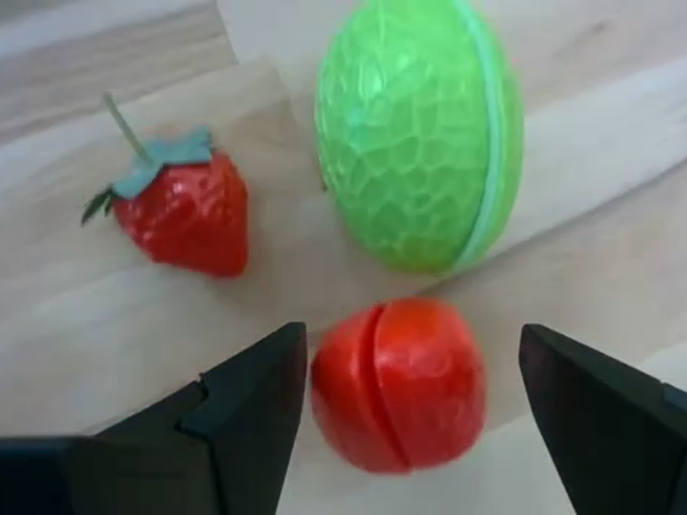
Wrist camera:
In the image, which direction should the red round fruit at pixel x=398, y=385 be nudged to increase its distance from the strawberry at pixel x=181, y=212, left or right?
Right
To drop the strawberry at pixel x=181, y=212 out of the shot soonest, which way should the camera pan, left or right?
Right
